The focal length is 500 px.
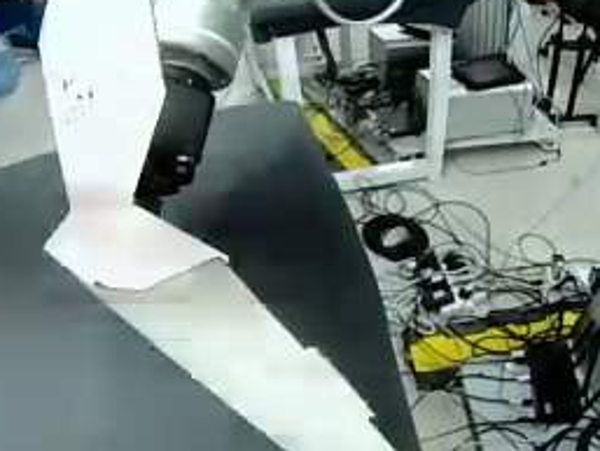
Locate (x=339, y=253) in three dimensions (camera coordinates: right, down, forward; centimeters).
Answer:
(4.0, 2.8, 50.4)

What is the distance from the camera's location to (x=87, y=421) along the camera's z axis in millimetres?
375

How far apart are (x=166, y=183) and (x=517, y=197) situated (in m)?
1.653

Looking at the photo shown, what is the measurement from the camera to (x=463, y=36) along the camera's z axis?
5.951 feet

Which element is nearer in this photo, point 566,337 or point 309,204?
point 309,204

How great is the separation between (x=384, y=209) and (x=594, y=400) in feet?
3.205

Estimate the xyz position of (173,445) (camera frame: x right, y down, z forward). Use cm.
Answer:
(-9.9, 17.4, 35.6)

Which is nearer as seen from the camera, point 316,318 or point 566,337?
point 316,318

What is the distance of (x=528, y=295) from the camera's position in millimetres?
1369

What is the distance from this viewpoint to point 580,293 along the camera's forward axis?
132.7 centimetres

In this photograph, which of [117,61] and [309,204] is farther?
[309,204]

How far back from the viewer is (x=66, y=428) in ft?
1.214

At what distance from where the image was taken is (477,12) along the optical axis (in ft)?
5.704

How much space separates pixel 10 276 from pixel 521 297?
4.335 ft

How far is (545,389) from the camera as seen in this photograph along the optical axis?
1.032m

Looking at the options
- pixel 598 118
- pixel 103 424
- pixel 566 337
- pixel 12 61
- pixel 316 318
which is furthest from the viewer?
pixel 12 61

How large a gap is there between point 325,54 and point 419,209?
2.045ft

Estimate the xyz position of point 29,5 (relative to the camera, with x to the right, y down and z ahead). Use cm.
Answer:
(-225.4, -208.7, 360.6)

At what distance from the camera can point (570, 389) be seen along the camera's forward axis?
101.9 centimetres

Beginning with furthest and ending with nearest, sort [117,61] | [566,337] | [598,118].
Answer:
[598,118] → [566,337] → [117,61]

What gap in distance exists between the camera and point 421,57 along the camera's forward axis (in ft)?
6.993

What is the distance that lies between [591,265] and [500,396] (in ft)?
2.240

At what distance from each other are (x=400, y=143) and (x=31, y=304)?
1.643 m
